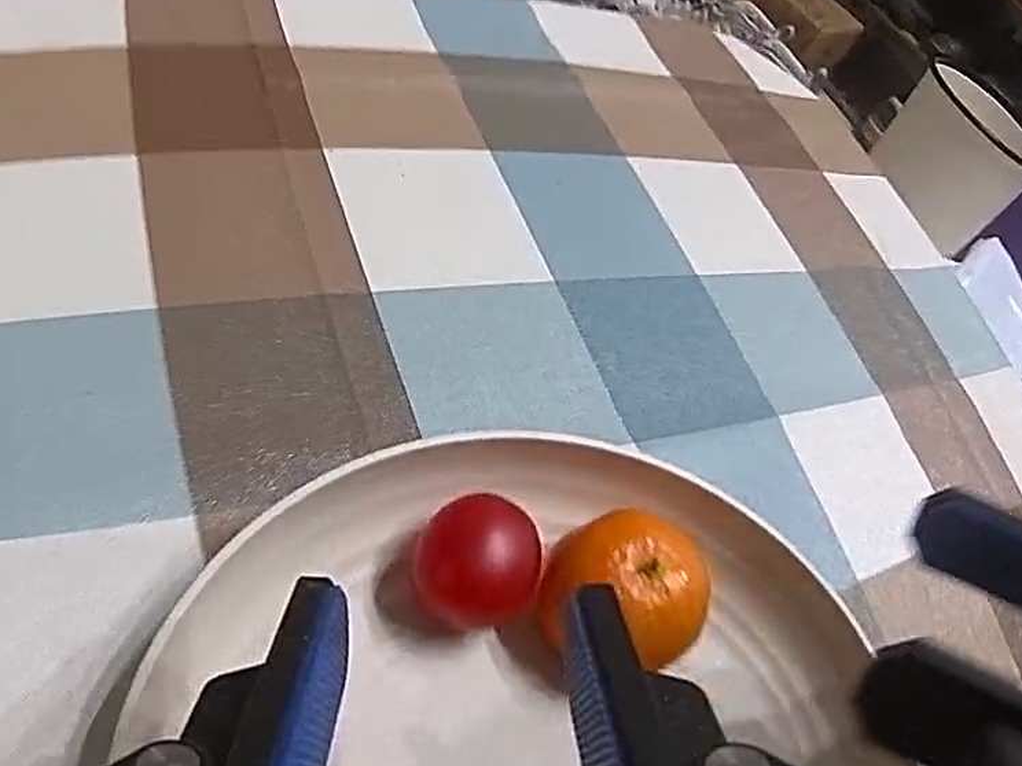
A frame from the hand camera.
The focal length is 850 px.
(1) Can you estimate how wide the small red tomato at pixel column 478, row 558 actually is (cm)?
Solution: about 3.4 centimeters
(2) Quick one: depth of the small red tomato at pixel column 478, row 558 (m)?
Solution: about 0.209 meters
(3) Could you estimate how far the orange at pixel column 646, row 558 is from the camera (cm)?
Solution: about 21.3 centimeters
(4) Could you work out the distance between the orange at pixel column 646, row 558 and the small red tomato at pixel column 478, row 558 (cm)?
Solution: about 4.4 centimeters
